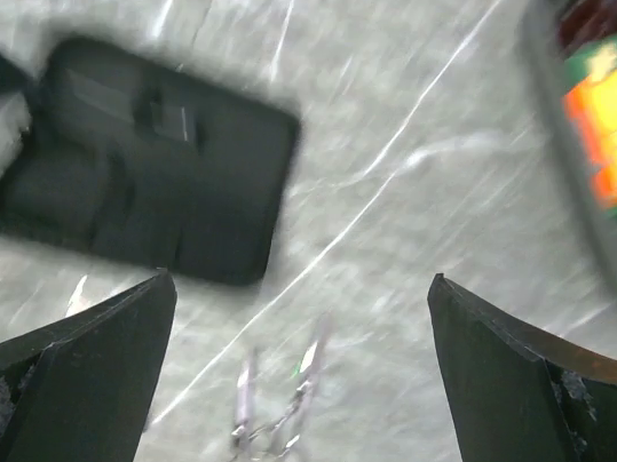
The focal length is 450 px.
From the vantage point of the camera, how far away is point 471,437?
0.109 meters

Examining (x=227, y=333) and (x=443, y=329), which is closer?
(x=443, y=329)

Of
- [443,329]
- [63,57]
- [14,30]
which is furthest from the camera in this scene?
[14,30]

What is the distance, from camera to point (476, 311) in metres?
0.108

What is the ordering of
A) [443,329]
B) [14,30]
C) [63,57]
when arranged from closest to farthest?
[443,329] < [63,57] < [14,30]

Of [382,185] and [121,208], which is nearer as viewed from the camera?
[121,208]

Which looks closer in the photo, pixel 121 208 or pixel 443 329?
pixel 443 329

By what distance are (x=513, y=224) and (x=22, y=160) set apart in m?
0.432

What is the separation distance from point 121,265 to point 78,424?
1.017 ft

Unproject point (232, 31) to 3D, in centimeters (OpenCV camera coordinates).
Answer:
(-7.0, -18.5, 41.6)

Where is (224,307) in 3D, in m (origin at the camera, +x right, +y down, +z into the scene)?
(-0.075, 0.068, 0.406)

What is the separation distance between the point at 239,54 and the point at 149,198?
0.516ft

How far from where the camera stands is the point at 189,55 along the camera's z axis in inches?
16.26

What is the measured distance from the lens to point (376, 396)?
0.409m

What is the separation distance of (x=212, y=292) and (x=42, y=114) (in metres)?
0.202

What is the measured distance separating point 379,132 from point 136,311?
1.111ft

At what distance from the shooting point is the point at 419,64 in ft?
1.386

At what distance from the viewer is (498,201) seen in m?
0.421

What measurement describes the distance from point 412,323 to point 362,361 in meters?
0.058

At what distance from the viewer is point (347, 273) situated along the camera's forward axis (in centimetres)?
41.2

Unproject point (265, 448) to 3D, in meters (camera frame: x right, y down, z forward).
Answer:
(-0.039, 0.195, 0.402)

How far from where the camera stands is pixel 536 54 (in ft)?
1.224

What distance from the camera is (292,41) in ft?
1.371
